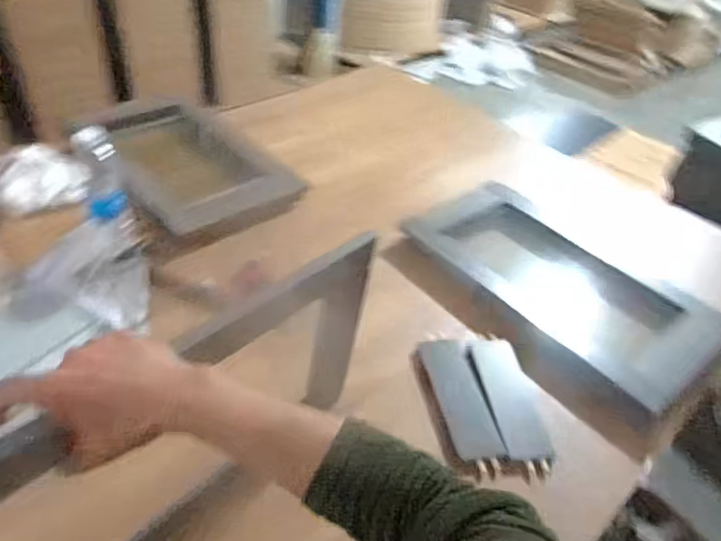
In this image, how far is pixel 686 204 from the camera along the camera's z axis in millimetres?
1772

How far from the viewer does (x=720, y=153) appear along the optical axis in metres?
1.659

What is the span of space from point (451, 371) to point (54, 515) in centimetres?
52.6

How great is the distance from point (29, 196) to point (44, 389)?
821 millimetres

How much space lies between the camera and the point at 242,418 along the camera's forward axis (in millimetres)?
388

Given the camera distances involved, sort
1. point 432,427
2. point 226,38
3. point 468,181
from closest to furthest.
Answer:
point 432,427, point 468,181, point 226,38

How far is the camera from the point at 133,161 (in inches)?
38.50

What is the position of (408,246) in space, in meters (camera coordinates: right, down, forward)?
(0.094, -0.047, 1.034)

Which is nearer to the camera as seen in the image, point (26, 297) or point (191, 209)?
point (26, 297)

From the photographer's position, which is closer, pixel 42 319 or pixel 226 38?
pixel 42 319

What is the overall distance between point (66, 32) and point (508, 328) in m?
1.862

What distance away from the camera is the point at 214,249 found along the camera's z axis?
3.241 ft

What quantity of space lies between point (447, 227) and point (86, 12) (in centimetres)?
167.3

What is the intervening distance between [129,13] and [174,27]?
195 millimetres

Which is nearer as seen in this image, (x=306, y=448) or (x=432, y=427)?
(x=306, y=448)

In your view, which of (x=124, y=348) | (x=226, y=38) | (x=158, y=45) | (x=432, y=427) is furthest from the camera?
(x=226, y=38)

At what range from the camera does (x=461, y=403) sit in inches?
29.08

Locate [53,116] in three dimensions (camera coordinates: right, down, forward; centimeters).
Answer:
(-110.9, -55.5, 189.7)

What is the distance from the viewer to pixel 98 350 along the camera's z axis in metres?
0.364

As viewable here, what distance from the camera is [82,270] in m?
0.855

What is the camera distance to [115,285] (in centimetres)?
85.4

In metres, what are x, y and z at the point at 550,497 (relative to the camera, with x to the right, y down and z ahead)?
(0.243, 0.290, 0.671)

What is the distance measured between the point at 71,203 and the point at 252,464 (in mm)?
857
